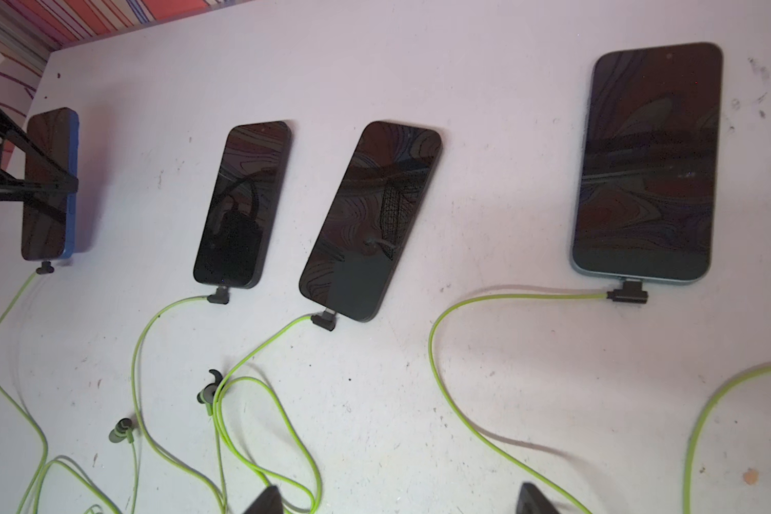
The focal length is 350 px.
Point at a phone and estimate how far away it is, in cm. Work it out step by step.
Location: (646, 203)
Edges: (639, 278), (657, 47)
Span in the image = √((657 - 639)² + (278 - 47)²) = 232 px
Real span ≈ 15.0 cm
Depth = focal length · real span / span in the image = 350 · 15.0 / 232 = 22.6 cm
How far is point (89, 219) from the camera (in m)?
0.389
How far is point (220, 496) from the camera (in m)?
0.262
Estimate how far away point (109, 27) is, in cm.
49.5
